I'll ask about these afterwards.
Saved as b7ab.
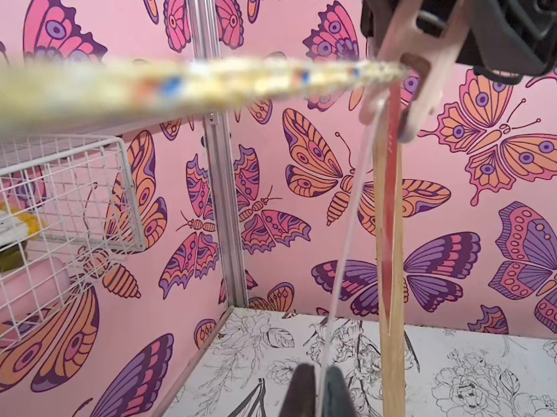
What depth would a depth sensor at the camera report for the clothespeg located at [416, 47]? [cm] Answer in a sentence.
The camera sees the clothespeg located at [416, 47] at a depth of 10.5 centimetres.
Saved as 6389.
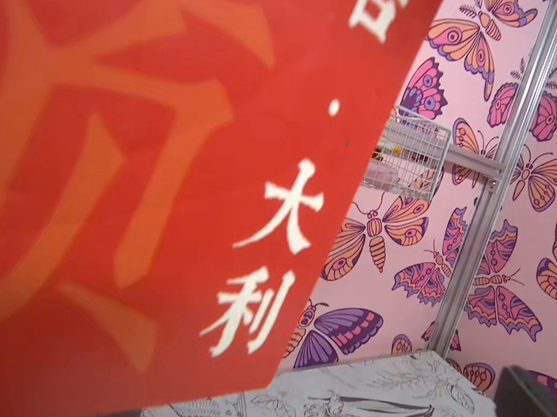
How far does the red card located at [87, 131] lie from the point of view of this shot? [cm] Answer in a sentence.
The camera is separated from the red card located at [87, 131] by 5.8 centimetres.
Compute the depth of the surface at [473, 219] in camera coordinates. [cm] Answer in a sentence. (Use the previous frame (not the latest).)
The surface at [473, 219] is at a depth of 62.3 centimetres.
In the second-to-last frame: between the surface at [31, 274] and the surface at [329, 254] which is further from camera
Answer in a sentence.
From the camera's viewpoint, the farther of the surface at [31, 274] and the surface at [329, 254] is the surface at [329, 254].
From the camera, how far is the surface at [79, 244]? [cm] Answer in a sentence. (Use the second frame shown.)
Measured from the camera, the surface at [79, 244] is 6.4 centimetres away.
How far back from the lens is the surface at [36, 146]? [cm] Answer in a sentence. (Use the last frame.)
Measured from the camera, the surface at [36, 146] is 5.6 centimetres away.
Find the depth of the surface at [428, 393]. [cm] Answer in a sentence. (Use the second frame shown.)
From where the picture was taken, the surface at [428, 393] is about 65.3 centimetres away.
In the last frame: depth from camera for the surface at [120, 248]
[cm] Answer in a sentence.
The distance between the lens and the surface at [120, 248] is 6.7 centimetres.
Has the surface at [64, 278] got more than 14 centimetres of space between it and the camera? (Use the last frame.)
No
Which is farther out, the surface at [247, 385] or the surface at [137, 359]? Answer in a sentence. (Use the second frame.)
Of the surface at [247, 385] and the surface at [137, 359], the one with the larger depth is the surface at [247, 385].
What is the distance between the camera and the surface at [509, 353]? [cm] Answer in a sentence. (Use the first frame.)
Looking through the camera, the surface at [509, 353] is about 57.6 centimetres away.
